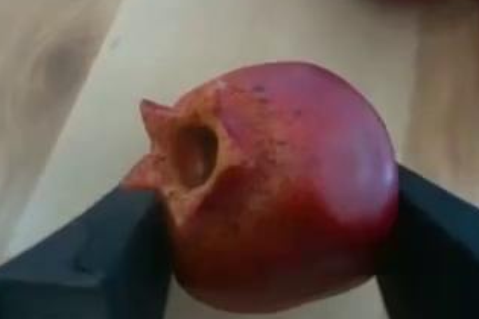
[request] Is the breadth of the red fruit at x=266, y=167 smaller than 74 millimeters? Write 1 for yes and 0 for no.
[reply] 1
